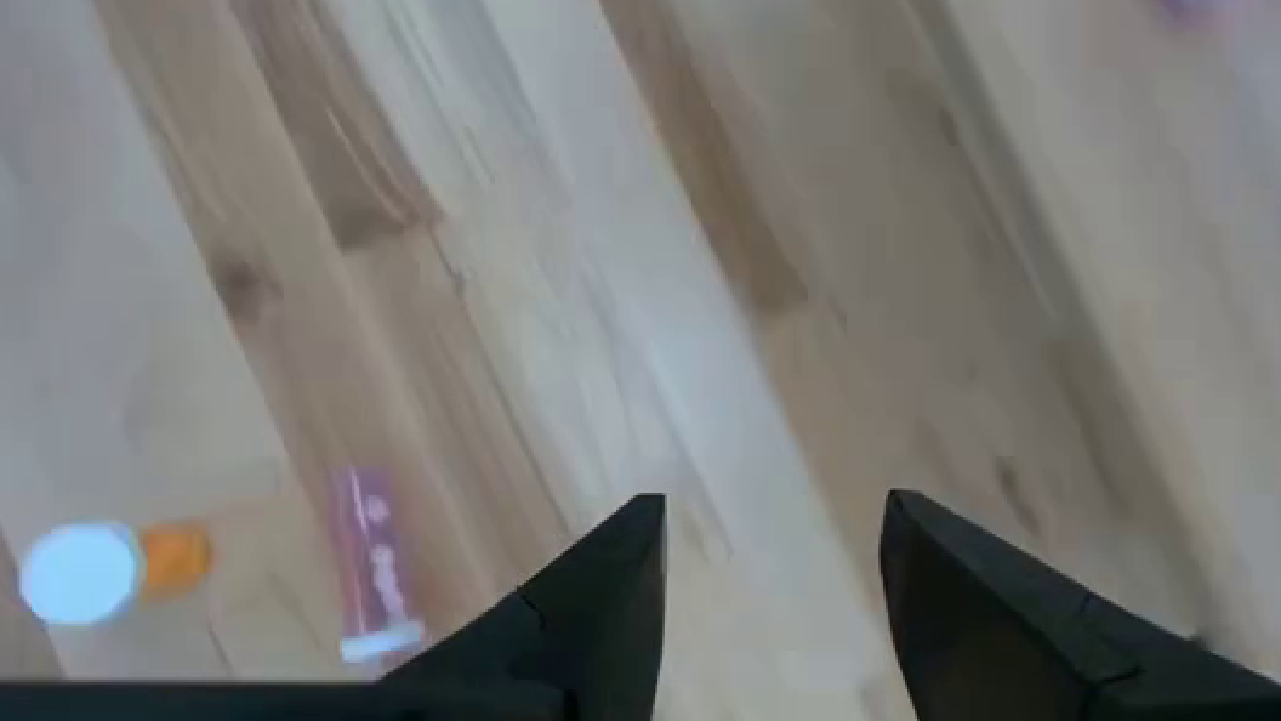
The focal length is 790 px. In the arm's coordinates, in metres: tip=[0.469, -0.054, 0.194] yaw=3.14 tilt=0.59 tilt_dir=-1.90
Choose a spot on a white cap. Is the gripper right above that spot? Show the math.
White cap: pixel (78, 581)
Where the gripper would land: (621, 538)
Offset right in the picture ≈ -0.148 m
Offset up in the picture ≈ -0.012 m
Picture right, in the arm's axes = (cos(yaw), sin(yaw)) = (cos(3.14), sin(3.14)) = (-1.000, 0.002)
Picture up, in the arm's axes = (-sin(yaw), cos(yaw)) = (-0.002, -1.000)
Move = offset right × picture right + offset up × picture up = -0.148 × (-1.000, 0.002) + (-0.012) × (-0.002, -1.000) = (0.148, 0.012) m
Target = tip + move = (0.469, -0.054) + (0.148, 0.012) = (0.617, -0.042) m
Distance to move = √(0.148² + 0.012²) = 0.148 m
Lined up (within 0.02 m)? 0.148 ≥ 0.02, so no
